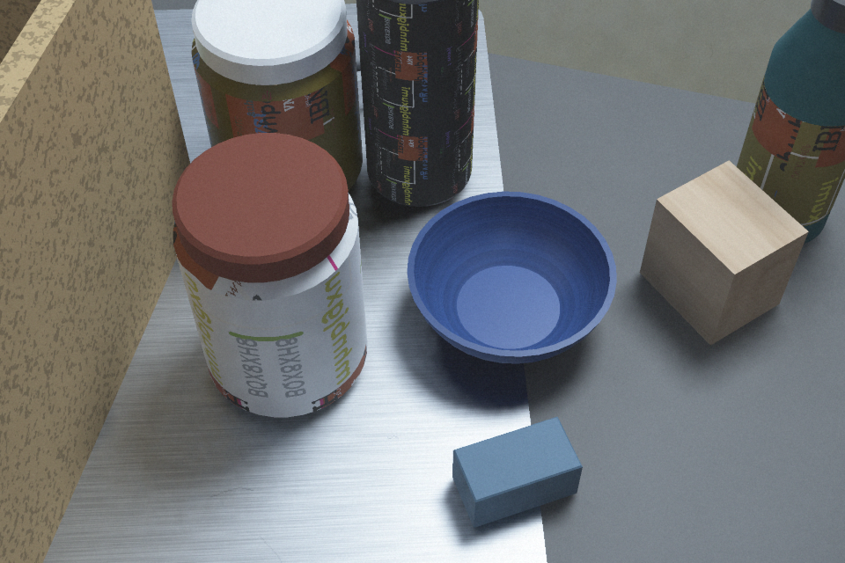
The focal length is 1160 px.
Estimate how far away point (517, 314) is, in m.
0.53
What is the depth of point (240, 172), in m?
0.44
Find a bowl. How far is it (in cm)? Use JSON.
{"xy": [511, 276], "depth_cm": 54.5}
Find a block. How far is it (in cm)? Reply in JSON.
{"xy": [516, 471], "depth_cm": 46.0}
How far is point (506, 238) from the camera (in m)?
0.55
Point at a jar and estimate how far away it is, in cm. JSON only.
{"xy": [280, 73], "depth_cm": 49.7}
